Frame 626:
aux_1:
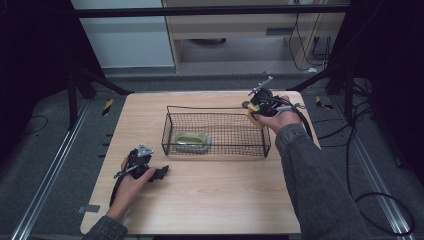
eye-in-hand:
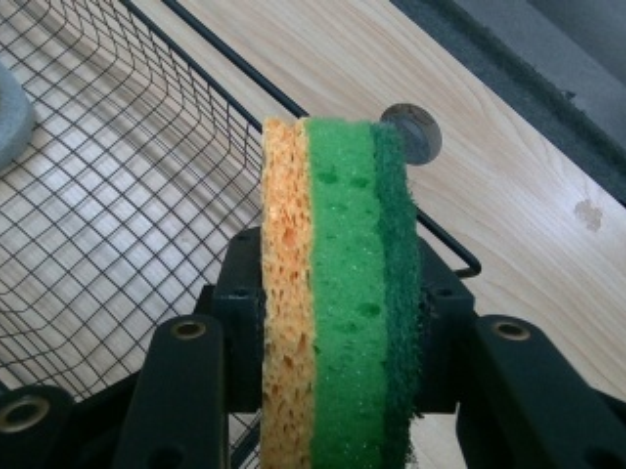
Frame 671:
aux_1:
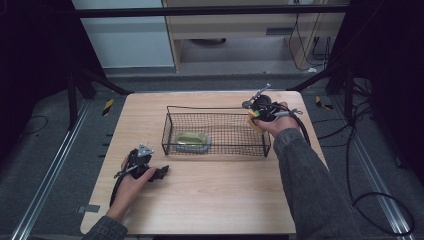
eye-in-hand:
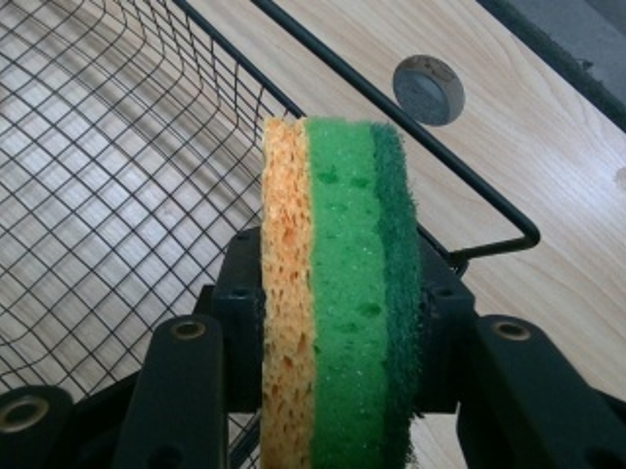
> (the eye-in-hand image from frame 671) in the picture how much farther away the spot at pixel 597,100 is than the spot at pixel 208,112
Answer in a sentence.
The distance from the camera to the spot at pixel 597,100 exceeds that to the spot at pixel 208,112 by 91.1 cm.
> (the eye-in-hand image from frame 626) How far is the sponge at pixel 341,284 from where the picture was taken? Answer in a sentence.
The sponge at pixel 341,284 lies at roughly 7.3 cm from the camera.
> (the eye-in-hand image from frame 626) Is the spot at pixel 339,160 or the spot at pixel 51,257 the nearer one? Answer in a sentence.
Out of the spot at pixel 339,160 and the spot at pixel 51,257, closest to the camera is the spot at pixel 339,160.
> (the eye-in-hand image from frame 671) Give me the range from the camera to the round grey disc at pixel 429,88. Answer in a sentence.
The round grey disc at pixel 429,88 is at a depth of 29.1 cm.
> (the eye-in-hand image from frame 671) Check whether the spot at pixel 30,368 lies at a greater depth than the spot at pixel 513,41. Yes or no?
No
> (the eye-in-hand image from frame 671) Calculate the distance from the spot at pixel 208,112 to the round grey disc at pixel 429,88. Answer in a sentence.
The 3D distance between the spot at pixel 208,112 and the round grey disc at pixel 429,88 comes to 15.3 cm.
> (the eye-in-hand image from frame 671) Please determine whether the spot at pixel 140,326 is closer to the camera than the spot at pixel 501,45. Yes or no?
Yes
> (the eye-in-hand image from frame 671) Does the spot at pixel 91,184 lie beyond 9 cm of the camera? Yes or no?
Yes
